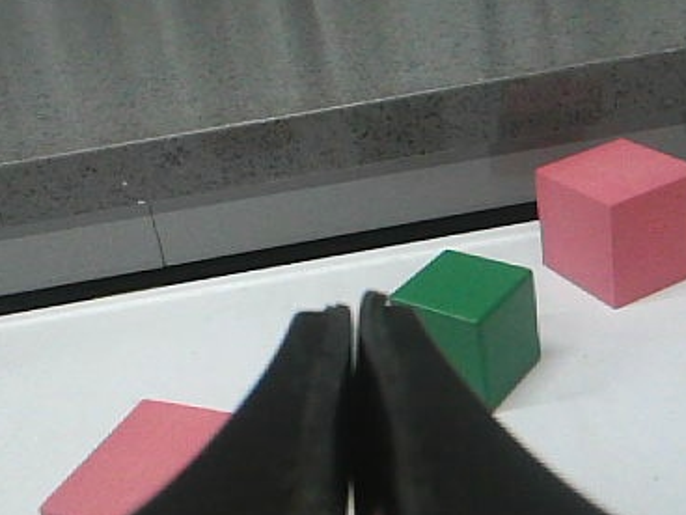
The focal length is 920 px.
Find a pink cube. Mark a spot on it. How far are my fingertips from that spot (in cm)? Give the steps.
Where the fingertips would meet: at (348, 421), depth ≈ 11.6 cm
Pink cube: at (617, 202), depth ≈ 44.5 cm
Forward = object depth − fingertip depth = 44.5 − 11.6 = 32.9 cm
Right of the fingertips ≈ 12.9 cm
Down from the fingertips ≈ -1.2 cm
Total distance = √(forward² + right² + down²) = √(32.9² + 12.9² + (-1.2)²) = 35.4 cm
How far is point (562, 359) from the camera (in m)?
0.434
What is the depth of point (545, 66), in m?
0.532
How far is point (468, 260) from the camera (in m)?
0.434
